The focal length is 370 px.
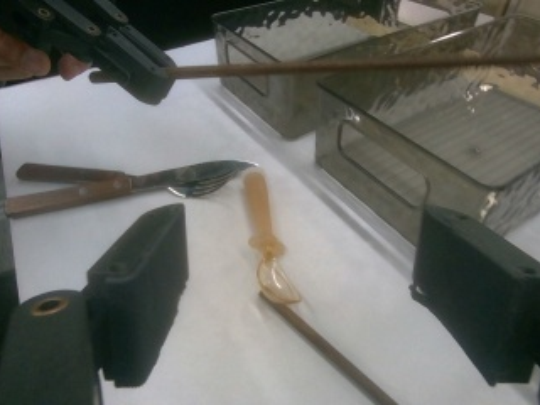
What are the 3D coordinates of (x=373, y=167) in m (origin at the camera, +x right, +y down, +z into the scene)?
(0.087, -0.029, 0.310)

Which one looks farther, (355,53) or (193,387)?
(355,53)

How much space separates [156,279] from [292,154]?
0.277 metres

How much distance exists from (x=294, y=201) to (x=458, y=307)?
0.217m

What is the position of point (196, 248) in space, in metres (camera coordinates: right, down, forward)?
(-0.053, 0.034, 0.265)

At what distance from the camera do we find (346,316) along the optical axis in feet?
0.734

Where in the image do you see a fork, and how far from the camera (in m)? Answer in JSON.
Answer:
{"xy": [201, 179], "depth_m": 0.311}

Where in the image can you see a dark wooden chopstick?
[367,66]

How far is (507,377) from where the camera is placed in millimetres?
71

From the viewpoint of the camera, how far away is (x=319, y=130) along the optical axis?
0.990ft

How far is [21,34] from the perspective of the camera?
7.50 inches

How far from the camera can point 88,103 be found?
1.371 feet

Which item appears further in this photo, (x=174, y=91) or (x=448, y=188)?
(x=174, y=91)

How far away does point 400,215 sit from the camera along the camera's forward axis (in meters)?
0.256

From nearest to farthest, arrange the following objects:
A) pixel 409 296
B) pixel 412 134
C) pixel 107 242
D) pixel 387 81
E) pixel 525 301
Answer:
pixel 525 301 → pixel 409 296 → pixel 107 242 → pixel 387 81 → pixel 412 134

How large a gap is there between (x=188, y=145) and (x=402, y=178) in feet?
0.653

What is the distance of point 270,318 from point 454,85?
0.328m

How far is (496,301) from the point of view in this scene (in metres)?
0.070

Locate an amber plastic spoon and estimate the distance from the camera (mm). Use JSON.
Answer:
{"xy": [265, 245], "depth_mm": 257}

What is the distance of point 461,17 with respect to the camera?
0.387m
